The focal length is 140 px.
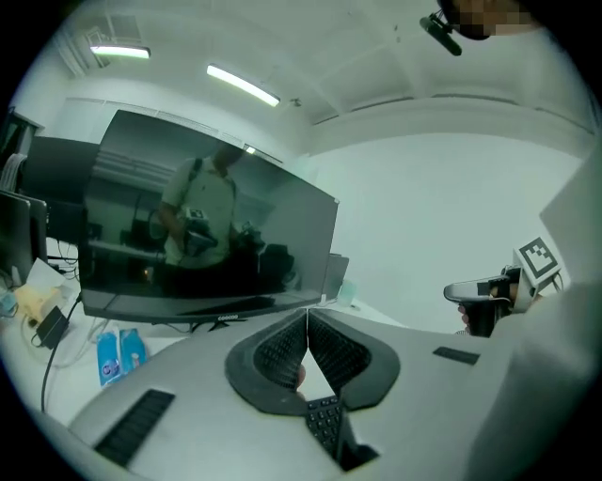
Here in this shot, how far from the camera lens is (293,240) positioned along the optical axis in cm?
35.8

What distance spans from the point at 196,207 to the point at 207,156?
9.5cm

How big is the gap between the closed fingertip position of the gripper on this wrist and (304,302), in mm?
336

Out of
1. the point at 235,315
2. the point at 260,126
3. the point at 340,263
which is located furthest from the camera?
the point at 260,126

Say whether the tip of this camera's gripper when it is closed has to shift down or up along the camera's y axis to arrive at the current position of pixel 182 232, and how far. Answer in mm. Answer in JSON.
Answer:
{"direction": "up", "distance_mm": 65}

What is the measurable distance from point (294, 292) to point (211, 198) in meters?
0.309

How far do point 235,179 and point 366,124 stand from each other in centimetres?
271.2

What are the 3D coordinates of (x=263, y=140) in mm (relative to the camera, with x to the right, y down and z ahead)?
(-750, -1889, 2327)

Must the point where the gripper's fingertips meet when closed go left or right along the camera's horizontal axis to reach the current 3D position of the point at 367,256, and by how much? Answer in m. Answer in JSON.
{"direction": "right", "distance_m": 0.672}

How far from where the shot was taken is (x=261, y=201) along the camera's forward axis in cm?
29.1

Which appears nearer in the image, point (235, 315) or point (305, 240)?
point (235, 315)

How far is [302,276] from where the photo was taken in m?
0.396

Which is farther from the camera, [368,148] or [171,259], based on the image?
[368,148]

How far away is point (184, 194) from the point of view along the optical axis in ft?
0.637

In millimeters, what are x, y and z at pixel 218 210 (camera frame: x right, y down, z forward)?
(-156, -53, 237)

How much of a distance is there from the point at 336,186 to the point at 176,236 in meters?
1.999

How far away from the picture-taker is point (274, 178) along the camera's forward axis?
0.986 ft

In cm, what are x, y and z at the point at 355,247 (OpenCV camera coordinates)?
(58.7, 9.3, 155.2)

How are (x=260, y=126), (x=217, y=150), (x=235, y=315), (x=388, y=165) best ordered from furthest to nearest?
(x=260, y=126), (x=388, y=165), (x=235, y=315), (x=217, y=150)

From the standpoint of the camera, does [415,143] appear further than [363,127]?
No

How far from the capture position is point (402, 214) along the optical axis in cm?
121.9

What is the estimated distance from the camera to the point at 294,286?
0.380m

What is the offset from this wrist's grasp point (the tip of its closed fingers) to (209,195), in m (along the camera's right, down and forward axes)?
(-0.177, -0.132, 0.112)

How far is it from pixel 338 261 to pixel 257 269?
443 mm

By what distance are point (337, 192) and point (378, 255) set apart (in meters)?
1.031

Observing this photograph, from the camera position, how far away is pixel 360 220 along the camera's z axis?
1.557 meters

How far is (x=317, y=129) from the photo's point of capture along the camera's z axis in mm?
2810
